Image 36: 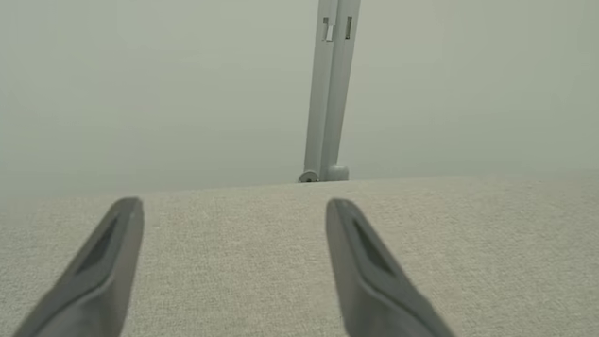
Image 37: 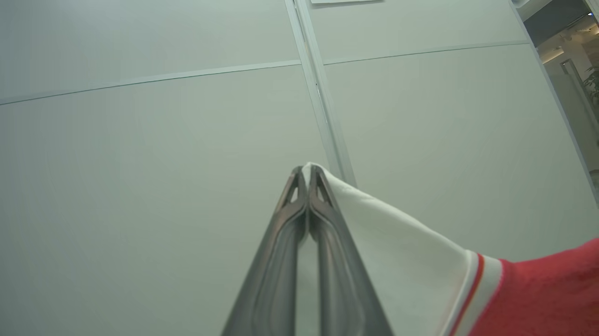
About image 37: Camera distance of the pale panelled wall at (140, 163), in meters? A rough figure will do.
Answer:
0.60 meters.
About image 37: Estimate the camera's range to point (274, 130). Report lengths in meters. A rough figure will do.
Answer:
0.68 meters.
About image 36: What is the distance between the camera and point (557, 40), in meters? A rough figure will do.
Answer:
0.87 meters.
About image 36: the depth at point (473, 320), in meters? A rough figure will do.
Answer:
0.34 meters.
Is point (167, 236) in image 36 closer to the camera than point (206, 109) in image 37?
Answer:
Yes.
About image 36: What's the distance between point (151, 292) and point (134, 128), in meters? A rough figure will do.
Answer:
0.47 meters.
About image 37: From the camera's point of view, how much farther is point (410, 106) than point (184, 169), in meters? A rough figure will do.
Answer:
0.16 meters.
